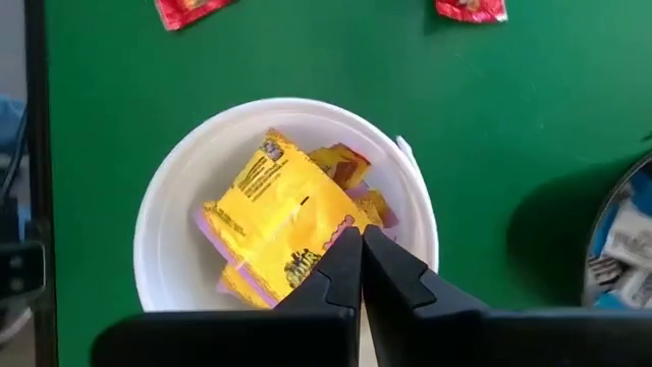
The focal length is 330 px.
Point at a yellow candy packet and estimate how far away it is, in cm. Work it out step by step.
Position in the image: (283, 212)
Edge pixels: (223, 273), (323, 173)
Apparent span = √((323 - 223)² + (273 - 173)²) = 141 px
True span ≈ 8.2 cm
Distance from the camera = focal length · true span / apparent span = 330 · 8.2 / 141 = 19.2 cm
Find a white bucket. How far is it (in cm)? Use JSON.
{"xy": [177, 259], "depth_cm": 18.5}
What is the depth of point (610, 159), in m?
0.252
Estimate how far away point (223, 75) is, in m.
0.281
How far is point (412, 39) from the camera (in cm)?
26.7
